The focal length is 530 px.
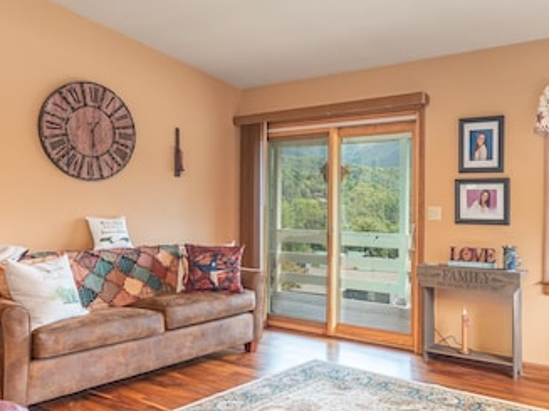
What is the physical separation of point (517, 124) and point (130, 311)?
320cm

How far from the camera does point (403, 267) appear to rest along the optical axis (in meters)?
4.69

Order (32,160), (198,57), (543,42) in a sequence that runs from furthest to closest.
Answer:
(198,57)
(32,160)
(543,42)

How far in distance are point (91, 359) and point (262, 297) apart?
5.08 ft

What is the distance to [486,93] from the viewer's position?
4.02 m

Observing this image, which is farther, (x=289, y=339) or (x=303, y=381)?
(x=289, y=339)

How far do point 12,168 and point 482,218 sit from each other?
11.8ft

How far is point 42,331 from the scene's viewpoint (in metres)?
3.42

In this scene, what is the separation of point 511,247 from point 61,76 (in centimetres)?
378

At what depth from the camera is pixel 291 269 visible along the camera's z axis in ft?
18.2

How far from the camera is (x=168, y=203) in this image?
5244mm

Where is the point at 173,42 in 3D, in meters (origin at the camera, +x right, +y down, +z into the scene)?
(-0.86, -1.45, 4.90)

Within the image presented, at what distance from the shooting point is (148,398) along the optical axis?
3.61 metres

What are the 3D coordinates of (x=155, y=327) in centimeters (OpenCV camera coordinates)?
(-81, 87, 391)

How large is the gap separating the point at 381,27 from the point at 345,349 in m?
2.70

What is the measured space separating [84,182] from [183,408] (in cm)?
219

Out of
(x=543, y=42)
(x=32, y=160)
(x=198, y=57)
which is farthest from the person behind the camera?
(x=198, y=57)

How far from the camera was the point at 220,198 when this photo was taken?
18.8ft

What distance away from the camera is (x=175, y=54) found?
5.17 meters

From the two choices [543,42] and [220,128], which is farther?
[220,128]

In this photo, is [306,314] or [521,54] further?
[306,314]

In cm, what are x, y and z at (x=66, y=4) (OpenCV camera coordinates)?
(-159, -157, 442)

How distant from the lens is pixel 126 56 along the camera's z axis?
490cm
